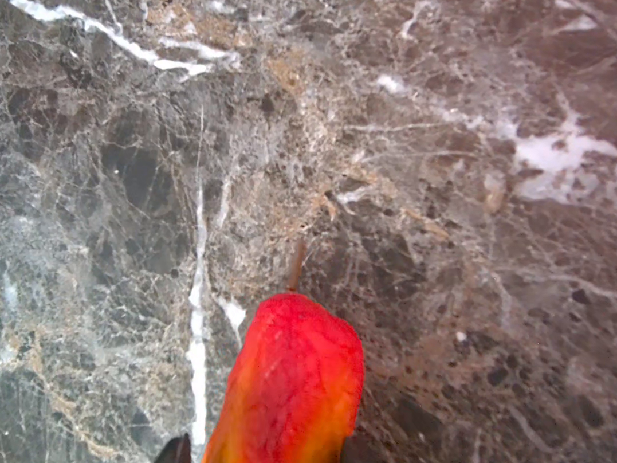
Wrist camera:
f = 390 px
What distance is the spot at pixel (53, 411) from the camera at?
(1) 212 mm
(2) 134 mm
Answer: (2) 134 mm
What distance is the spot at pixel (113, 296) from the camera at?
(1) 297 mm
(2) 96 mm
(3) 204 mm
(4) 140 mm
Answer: (4) 140 mm
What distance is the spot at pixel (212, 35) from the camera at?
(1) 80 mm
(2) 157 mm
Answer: (2) 157 mm
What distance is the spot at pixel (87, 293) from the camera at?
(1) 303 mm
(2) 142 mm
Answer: (2) 142 mm
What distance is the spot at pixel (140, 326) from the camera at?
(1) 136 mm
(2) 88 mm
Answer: (1) 136 mm
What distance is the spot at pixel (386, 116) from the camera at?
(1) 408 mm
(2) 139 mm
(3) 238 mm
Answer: (2) 139 mm
